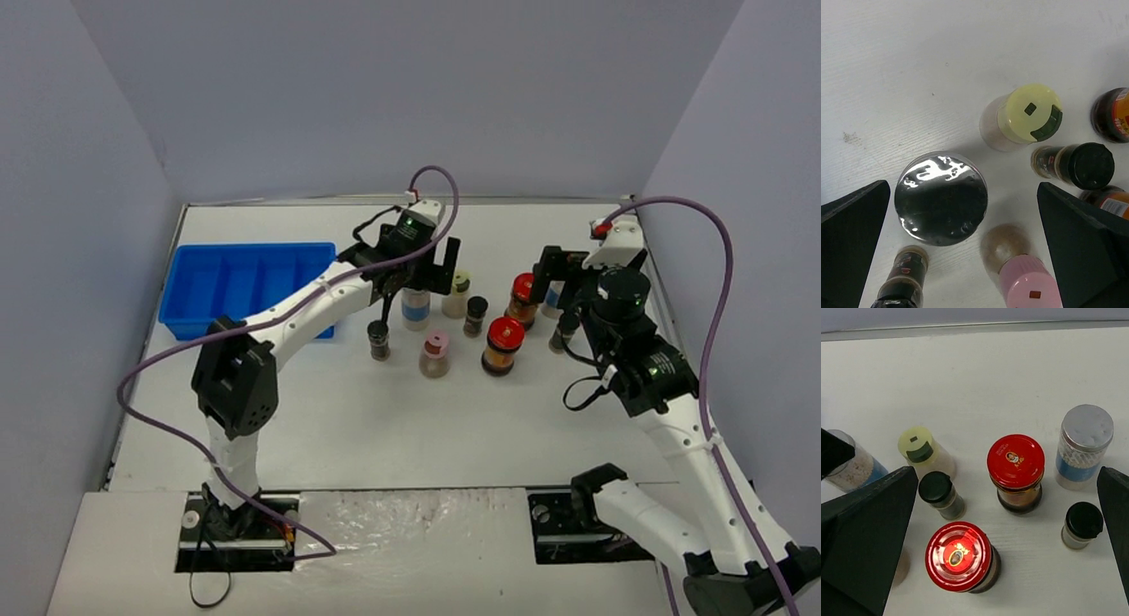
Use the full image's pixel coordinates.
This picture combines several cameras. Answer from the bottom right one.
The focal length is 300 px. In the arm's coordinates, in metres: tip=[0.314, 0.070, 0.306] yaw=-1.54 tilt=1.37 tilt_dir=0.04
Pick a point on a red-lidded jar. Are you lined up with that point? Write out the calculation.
Red-lidded jar: at (1015, 462)
Spot straight below the gripper: (1025, 555)
Error right in the picture ~ -0.004 m
Error up in the picture ~ 0.081 m
Picture right, in the arm's axes = (cos(yaw), sin(yaw)) = (cos(-1.54), sin(-1.54)) = (0.031, -1.000)
Picture up, in the arm's axes = (-sin(yaw), cos(yaw)) = (1.000, 0.031)
Move = error right * picture right + error up * picture up = -0.004 * (0.031, -1.000) + 0.081 * (1.000, 0.031) = (0.081, 0.007) m
New position = tip + move = (0.314, 0.070) + (0.081, 0.007) = (0.395, 0.077) m
Length of the move = sqrt(0.081**2 + 0.007**2) = 0.081 m
Lined up (within 0.02 m)? 0.081 >= 0.02, so no
